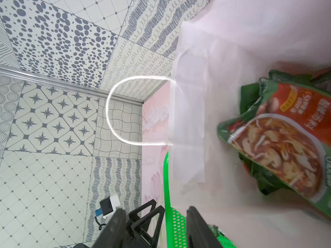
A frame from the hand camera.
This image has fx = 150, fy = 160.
**The red-and-green packet at <289, 149>: how far in front of the fingers, along the direction the hand points? Report lengths in inches. A rough figure will do. Tell me briefly.**
I'd say 4 inches.

**How far apart sideways are the gripper tips and the red-and-green packet at <289, 149>, and in what direction? Report lengths in inches. A rough figure will do. Tell me briefly.**
Something like 7 inches to the right.

